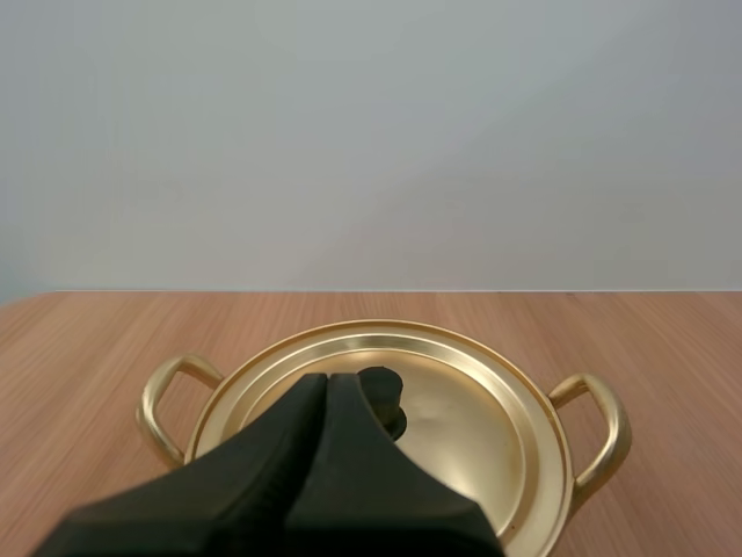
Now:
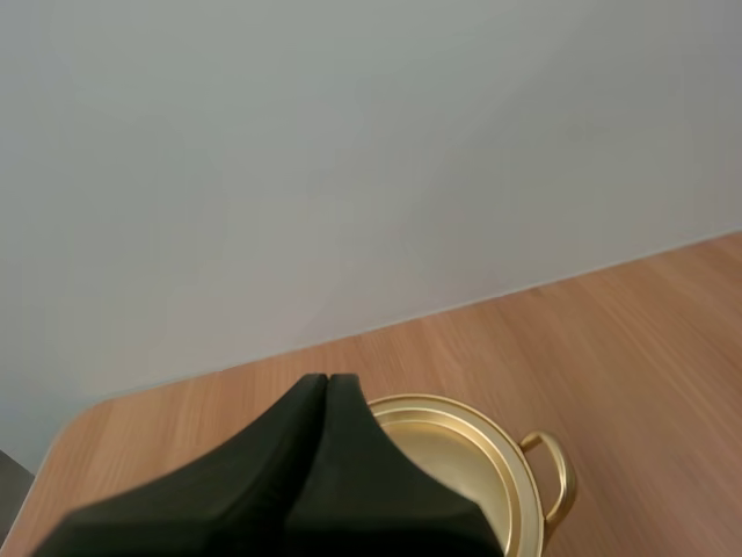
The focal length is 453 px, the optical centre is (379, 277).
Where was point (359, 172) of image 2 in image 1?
[418, 87]
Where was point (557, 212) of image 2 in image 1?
[616, 206]
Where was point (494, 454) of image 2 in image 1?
[512, 405]
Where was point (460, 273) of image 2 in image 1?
[493, 249]
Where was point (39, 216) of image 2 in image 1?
[59, 31]
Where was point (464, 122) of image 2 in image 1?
[545, 61]
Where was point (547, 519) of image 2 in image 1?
[579, 481]
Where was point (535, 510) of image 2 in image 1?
[561, 471]
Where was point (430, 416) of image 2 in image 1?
[435, 353]
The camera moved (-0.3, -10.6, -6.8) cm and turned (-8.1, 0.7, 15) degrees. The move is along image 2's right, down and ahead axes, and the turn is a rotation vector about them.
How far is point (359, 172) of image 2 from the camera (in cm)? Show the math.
In image 1: (418, 87)
Lens distortion: small
Without the rotation = (418, 87) rotated by (8.1, -0.7, -15) degrees = (352, 4)
Shift in y = 4 - 172 = -168 px
Pixels from centre = 4 - 277 = -273 px
Depth = (focal length * move down - pixels from centre * move ahead) / shift = (453 * (-10.6) - (-273) * (-6.8)) / (-168) = (-4801.8 - 1856.4) / (-168) = -6658.2 / (-168) = 39.6 cm
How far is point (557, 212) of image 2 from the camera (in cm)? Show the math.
In image 1: (616, 206)
Lens distortion: small
Without the rotation = (616, 206) rotated by (8.1, -0.7, -15) degrees = (583, 78)
Shift in y = 78 - 212 = -134 px
Pixels from centre = 78 - 277 = -199 px
Depth = (focal length * move down - pixels from centre * move ahead) / shift = (453 * (-10.6) - (-199) * (-6.8)) / (-134) = (-4801.8 - 1353.2) / (-134) = -6155 / (-134) = 45.9 cm
